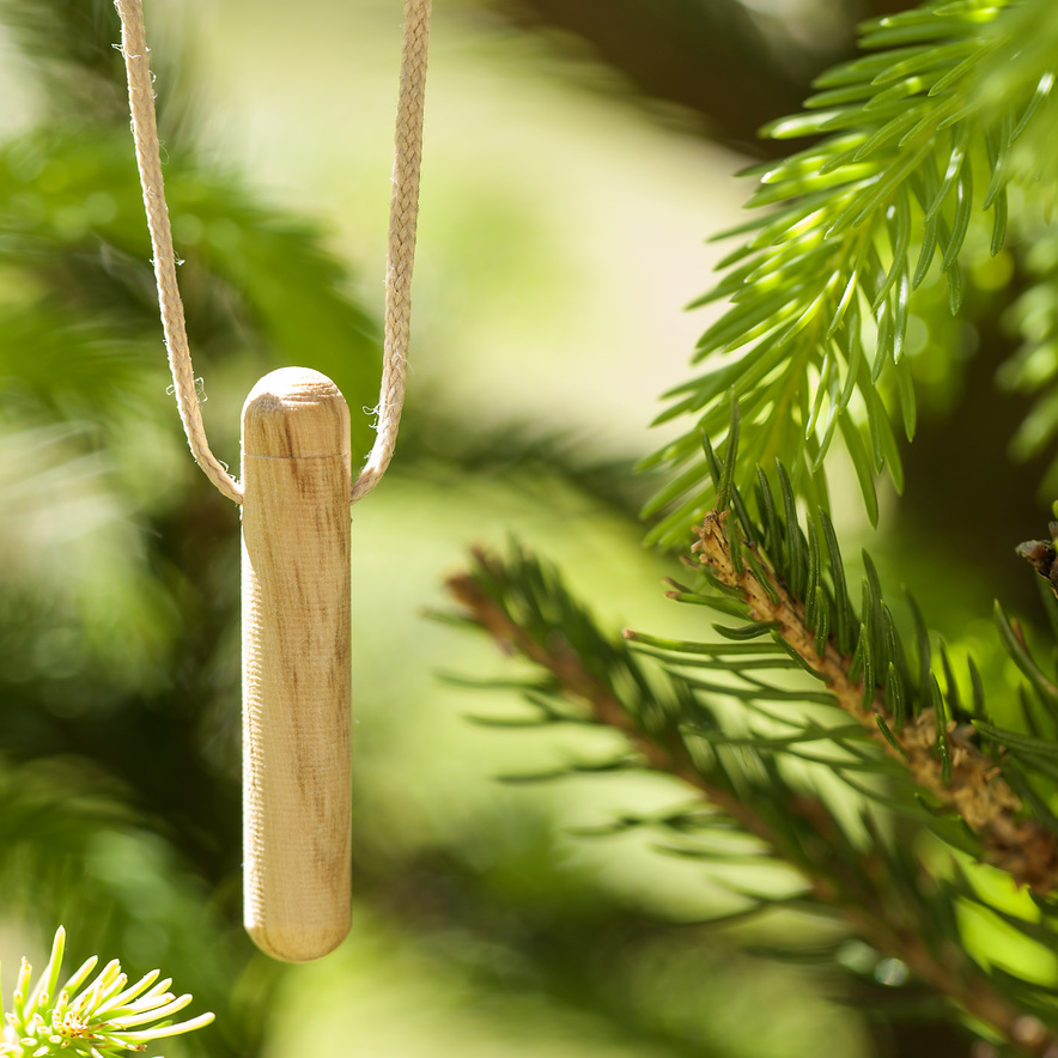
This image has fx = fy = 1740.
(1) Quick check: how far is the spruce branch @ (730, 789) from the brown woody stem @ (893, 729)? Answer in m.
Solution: Roughly 0.027 m in a straight line.
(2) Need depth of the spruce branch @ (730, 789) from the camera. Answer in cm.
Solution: It's roughly 17.4 cm from the lens.
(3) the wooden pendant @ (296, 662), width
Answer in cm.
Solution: 1.0 cm or so.
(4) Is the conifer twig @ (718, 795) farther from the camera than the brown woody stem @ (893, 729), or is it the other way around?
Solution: The farther one is the conifer twig.
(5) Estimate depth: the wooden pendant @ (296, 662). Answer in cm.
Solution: 16.1 cm or so.
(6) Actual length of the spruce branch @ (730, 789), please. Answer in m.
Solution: I'd put the spruce branch @ (730, 789) at 0.075 m.
